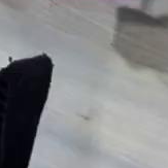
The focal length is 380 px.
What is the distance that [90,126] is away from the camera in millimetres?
381

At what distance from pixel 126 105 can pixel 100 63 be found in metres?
0.047

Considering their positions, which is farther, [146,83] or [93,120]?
[93,120]

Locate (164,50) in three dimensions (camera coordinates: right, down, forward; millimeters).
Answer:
(71, -30, 328)

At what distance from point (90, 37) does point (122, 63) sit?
0.038 meters

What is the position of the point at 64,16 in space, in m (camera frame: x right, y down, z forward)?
(-0.018, -0.062, 0.351)

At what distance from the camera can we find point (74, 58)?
0.362m

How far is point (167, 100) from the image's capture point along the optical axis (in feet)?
1.127

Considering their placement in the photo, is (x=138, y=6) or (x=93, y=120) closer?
(x=138, y=6)

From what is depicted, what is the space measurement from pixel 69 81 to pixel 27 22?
0.070 metres

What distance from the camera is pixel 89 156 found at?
393 millimetres

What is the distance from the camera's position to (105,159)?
38.8cm

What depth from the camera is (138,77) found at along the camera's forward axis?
34.6cm

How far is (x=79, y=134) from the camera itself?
1.275 ft

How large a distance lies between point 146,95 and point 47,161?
5.27 inches

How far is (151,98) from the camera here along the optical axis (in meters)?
0.348

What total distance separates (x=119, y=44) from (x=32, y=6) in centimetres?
9.0

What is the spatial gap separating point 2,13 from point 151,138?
186 mm

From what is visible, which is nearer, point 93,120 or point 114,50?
point 114,50

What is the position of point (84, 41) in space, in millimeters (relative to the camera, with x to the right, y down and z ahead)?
(0, -39, 353)

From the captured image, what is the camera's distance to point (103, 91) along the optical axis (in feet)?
1.191
